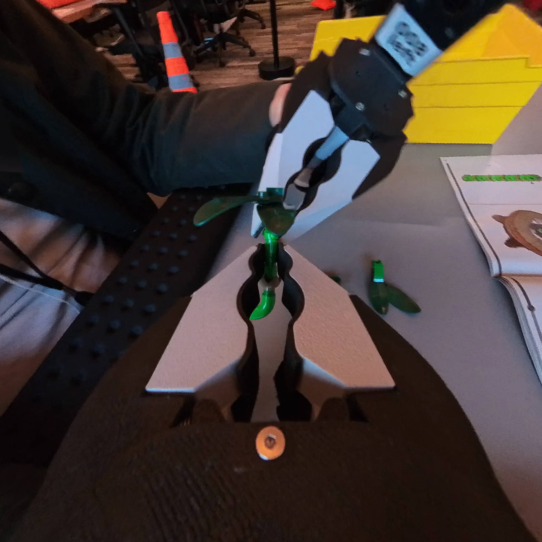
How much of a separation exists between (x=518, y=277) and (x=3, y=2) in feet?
1.720

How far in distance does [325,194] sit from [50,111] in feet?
0.953

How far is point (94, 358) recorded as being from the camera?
0.677 ft

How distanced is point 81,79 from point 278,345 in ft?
1.188

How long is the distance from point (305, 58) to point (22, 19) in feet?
10.425

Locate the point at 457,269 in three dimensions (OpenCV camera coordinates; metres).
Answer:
(0.178, -0.002, 0.236)

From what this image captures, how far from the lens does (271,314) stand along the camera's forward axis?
234 mm

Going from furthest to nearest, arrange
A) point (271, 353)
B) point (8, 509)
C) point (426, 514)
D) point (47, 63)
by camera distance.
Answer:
point (47, 63) > point (271, 353) > point (8, 509) > point (426, 514)

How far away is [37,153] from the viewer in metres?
0.249

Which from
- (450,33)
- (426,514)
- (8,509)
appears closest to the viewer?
(426,514)

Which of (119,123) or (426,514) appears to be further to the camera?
(119,123)

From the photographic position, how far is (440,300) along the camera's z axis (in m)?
0.221

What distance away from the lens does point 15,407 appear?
193 millimetres

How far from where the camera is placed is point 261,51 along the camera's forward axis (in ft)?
9.548

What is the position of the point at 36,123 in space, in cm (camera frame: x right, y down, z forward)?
(-23.0, -14.5, 25.0)

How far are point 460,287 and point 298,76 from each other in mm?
219

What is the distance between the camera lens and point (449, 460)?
5.1cm

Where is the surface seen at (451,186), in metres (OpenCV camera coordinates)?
(0.221, -0.103, 0.301)

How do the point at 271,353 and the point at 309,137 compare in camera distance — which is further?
the point at 271,353

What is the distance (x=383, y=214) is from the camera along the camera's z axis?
28.9cm

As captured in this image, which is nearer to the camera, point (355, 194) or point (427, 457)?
point (427, 457)

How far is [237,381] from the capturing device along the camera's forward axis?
0.071 meters

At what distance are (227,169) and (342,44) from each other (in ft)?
0.527
